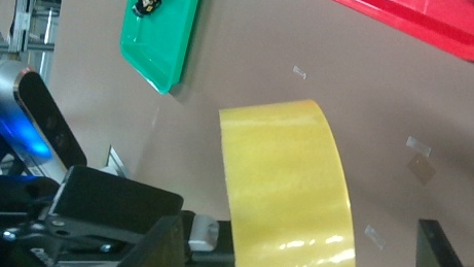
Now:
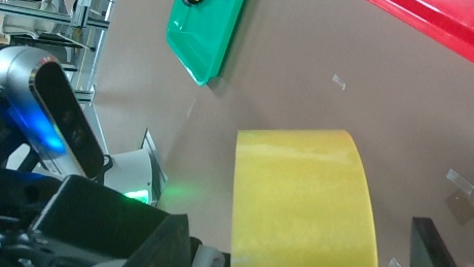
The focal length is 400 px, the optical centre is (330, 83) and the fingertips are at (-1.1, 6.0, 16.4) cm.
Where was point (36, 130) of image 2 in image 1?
[21, 137]
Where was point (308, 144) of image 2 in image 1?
[283, 113]
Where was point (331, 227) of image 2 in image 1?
[308, 172]
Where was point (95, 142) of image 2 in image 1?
[77, 146]
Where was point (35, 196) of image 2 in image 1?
[36, 193]
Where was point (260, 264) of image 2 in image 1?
[255, 212]
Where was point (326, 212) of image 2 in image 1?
[305, 161]
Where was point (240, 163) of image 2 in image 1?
[226, 134]
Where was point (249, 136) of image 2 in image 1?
[230, 112]
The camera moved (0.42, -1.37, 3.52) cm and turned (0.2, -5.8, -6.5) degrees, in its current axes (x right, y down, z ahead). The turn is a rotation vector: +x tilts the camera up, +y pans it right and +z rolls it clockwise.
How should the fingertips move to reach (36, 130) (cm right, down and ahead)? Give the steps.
In image 1: (21, 137)
Lens distortion: small
Corrected for the turn = (21, 137) rotated by (-0.2, 5.8, 6.5) degrees = (77, 104)
Shift in x = 77 - 36 = 41 px
Pixels from centre = 77 - 330 = -253 px
Depth = (focal length × move right - pixels from centre × move ahead) / shift = (400 × 0.42 - (-253) × 3.52) / 41 = (168 - (-890.56)) / 41 = 1058.56 / 41 = 25.8 cm
Right of the camera ≈ -19.2 cm
Down from the camera ≈ 3.1 cm
Offset = (right, down, depth) - fingertips = (-19.2, 3.1, 25.8) - (-1.1, 6.0, 16.4) = (-18.1, -2.9, 9.4) cm
Between the fingers? no
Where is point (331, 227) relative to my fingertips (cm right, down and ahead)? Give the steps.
In image 1: (308, 172)
Lens distortion: small
Corrected for the turn = (308, 172) rotated by (-0.2, 5.8, 6.5) degrees = (338, 173)
Shift in y = 173 - 227 = -54 px
Pixels from centre = 173 - 83 = 90 px
Depth = (focal length × move down - pixels from centre × move ahead) / shift = (400 × (-1.37) - 90 × 3.52) / (-54) = (-548 - 316.8) / (-54) = -864.8 / (-54) = 16.0 cm
Right of the camera = (x - centre x) × depth / focal length = (331 - 330) × 16.0 / 400 = 0.0 cm
Down from the camera = (y - centre y) × depth / focal length = (227 - 83) × 16.0 / 400 = 5.8 cm
Offset = (right, down, depth) - fingertips = (0.0, 5.8, 16.0) - (-1.1, 6.0, 16.4) = (1.1, -0.2, -0.4) cm
Between the fingers? yes
